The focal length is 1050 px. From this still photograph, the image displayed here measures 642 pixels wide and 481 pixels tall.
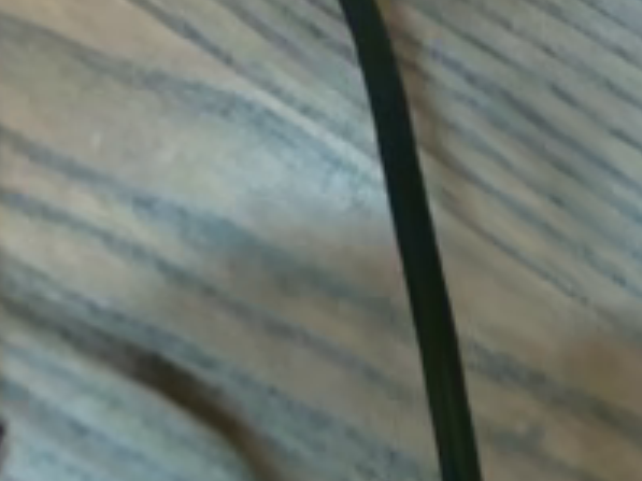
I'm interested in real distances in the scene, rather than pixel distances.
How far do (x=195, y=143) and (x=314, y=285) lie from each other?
1.18 inches

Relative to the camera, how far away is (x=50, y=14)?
6.71 inches

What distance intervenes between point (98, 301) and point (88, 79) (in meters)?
0.037

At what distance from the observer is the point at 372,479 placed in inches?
6.75

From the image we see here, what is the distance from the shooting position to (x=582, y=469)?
0.547 feet

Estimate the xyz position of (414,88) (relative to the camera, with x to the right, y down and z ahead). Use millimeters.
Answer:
(14, -23, 164)

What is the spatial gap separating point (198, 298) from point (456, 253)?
0.042m

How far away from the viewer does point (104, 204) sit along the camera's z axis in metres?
0.173

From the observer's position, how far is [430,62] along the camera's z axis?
6.42 inches

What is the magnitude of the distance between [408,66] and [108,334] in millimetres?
66

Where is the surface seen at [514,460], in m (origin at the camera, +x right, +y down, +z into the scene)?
(0.030, 0.035, 0.168)

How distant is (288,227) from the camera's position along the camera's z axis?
169 mm

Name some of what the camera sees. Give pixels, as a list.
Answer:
- thin black cables (414, 230)

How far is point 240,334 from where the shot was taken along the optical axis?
17.2cm

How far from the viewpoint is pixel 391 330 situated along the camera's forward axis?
0.552ft
